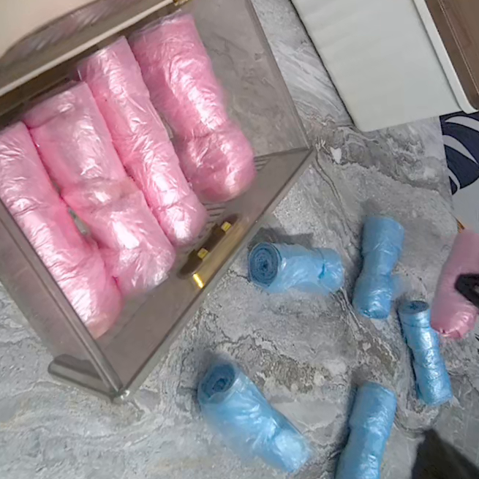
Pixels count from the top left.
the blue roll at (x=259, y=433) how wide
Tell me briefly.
That'd be about 1.7 in.
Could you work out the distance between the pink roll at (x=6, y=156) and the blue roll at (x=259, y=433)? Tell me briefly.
Just about 11.3 in.
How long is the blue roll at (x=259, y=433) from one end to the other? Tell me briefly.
4.1 in.
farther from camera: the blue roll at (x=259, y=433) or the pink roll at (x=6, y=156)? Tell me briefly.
The blue roll, it's more distant.
